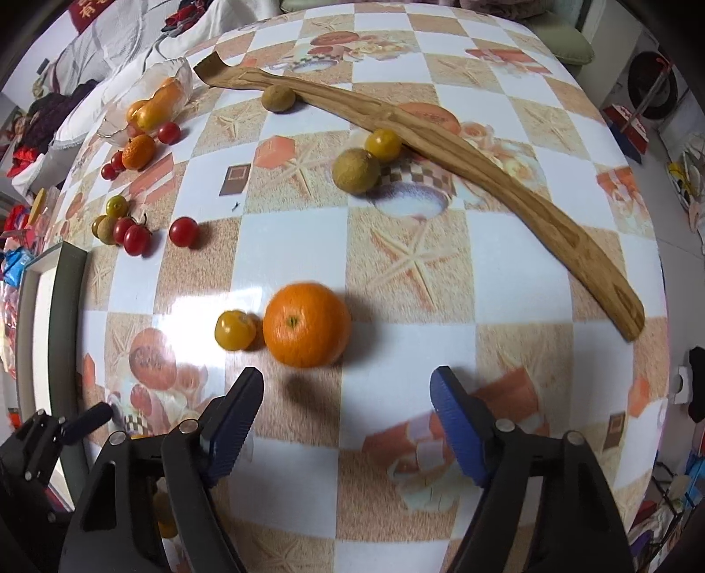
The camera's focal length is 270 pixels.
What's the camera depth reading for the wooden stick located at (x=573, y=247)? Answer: Roughly 11.3 cm
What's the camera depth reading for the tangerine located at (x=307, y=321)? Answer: Roughly 10.4 cm
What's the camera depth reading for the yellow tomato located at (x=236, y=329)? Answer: Roughly 12.4 cm
